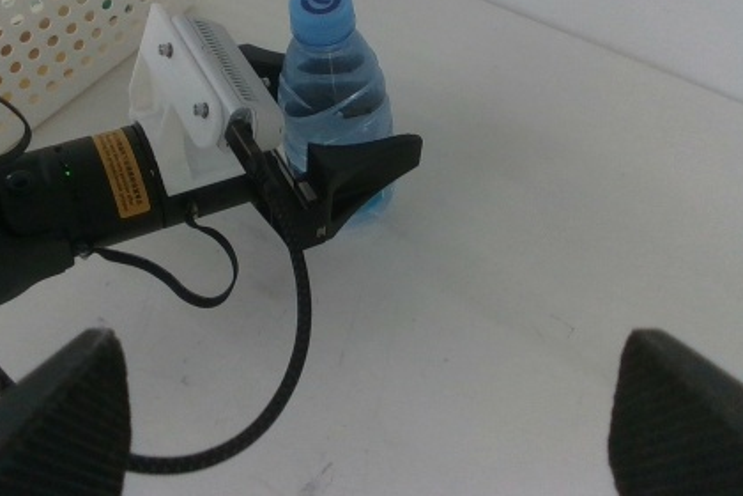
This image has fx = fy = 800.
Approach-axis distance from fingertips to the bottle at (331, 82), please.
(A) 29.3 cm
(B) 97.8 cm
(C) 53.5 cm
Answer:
(A) 29.3 cm
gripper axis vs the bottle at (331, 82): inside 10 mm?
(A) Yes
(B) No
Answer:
(B) No
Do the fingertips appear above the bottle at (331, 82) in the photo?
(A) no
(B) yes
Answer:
(A) no
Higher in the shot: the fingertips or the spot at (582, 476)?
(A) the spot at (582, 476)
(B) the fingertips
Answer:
(B) the fingertips
